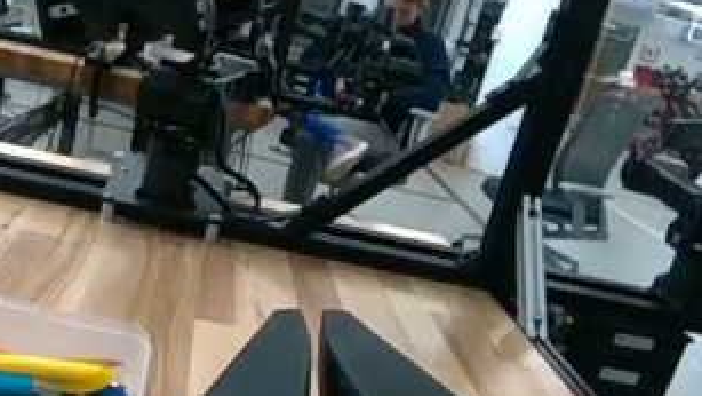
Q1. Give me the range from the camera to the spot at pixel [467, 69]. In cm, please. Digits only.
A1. 483.2

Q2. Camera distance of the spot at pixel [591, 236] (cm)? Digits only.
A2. 401.5

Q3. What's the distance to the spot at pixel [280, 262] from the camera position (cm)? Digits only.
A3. 77.2

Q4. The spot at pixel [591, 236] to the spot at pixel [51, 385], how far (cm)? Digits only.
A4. 387.8

